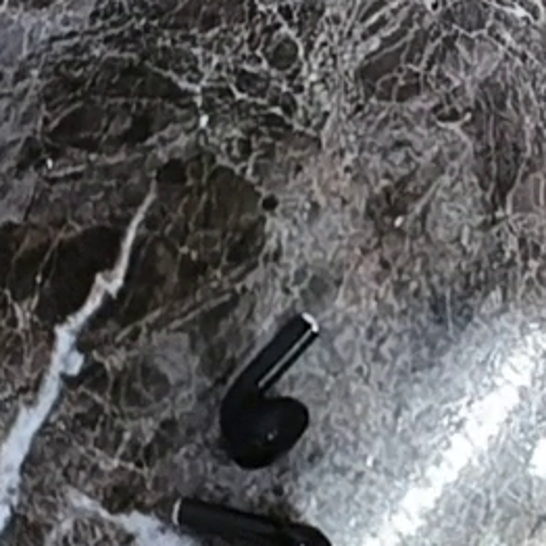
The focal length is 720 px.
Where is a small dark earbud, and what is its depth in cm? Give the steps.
Position in the image: (259, 428)
Edges: (258, 467), (273, 338)
Size in the image = √((273 − 258)² + (467 − 338)²) = 130 px
Real size ≈ 2.5 cm
Depth = focal length × real size ÷ size in the image = 720 × 2.5 ÷ 130 = 13.8 cm
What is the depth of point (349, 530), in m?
0.140
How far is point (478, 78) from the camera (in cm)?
16.1
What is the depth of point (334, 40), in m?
0.154
